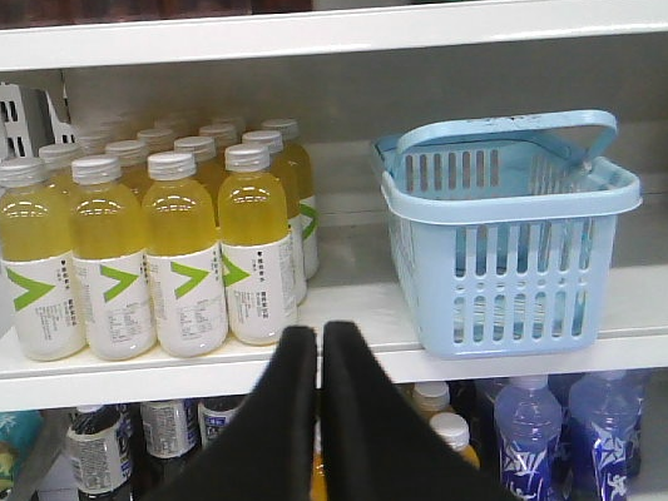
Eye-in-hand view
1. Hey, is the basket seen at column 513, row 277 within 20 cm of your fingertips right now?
Nope.
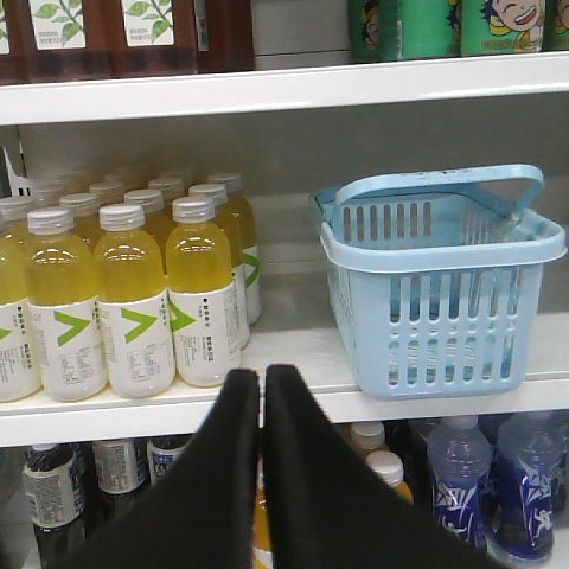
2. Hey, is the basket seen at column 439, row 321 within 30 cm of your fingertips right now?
Nope.
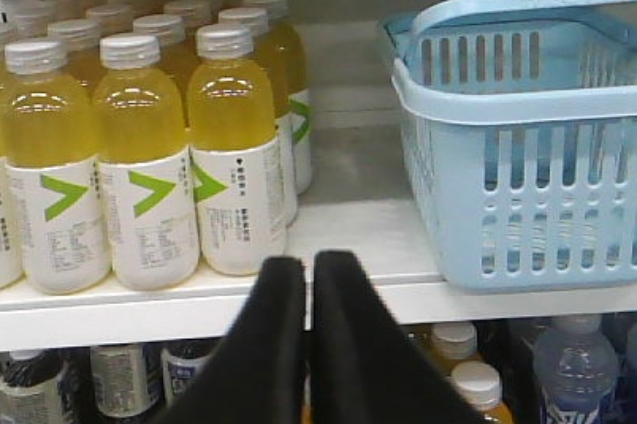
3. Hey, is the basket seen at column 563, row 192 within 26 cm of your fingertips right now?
Nope.
